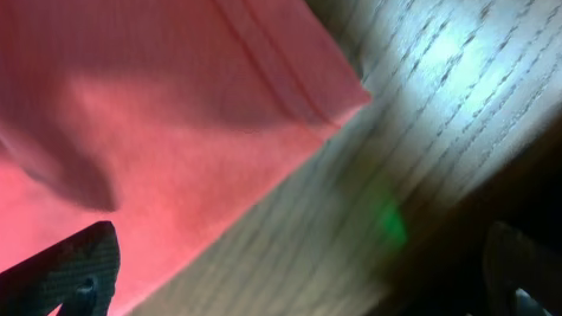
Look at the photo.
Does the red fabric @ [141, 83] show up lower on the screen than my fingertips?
no
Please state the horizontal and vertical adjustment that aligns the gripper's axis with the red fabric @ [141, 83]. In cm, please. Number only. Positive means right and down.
(-4.2, -3.6)
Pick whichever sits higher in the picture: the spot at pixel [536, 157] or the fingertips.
the spot at pixel [536, 157]
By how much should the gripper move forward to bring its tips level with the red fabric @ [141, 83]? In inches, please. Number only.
0.9
